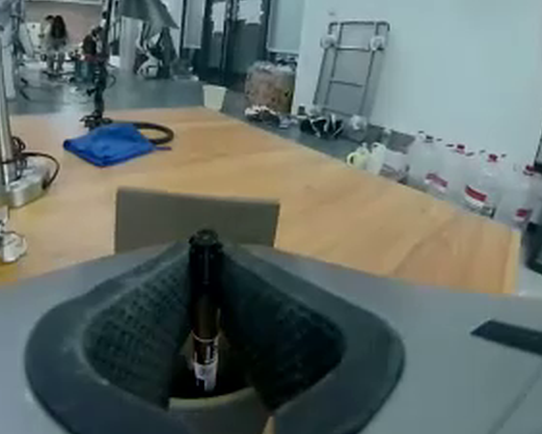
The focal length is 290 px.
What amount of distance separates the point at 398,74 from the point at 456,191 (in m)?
1.09

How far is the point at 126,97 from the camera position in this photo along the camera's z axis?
2915 millimetres

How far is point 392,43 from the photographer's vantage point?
2.26m

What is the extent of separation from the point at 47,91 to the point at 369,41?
3.67 metres

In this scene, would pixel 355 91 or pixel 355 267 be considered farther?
pixel 355 91

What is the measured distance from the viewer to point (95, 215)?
36.1 cm

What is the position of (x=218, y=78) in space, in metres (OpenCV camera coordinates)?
(-0.807, -2.238, 4.333)

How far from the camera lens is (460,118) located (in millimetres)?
2177

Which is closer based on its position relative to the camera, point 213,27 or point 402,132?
point 402,132

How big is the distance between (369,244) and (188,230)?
0.34 metres

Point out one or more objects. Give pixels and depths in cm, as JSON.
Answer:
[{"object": "brown box-shaped pen holder", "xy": [157, 217], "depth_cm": 14.0}, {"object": "black marker", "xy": [205, 315], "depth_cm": 11.5}]

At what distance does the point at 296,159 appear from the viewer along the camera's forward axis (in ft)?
2.28

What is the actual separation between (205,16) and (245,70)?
56.16 inches

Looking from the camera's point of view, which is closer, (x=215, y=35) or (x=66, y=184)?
(x=66, y=184)

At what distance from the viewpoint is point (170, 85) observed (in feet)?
12.97

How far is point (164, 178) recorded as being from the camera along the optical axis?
49.1 centimetres

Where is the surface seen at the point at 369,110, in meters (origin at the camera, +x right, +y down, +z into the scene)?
(0.950, -0.927, 2.612)

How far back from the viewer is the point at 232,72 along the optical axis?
4.10m
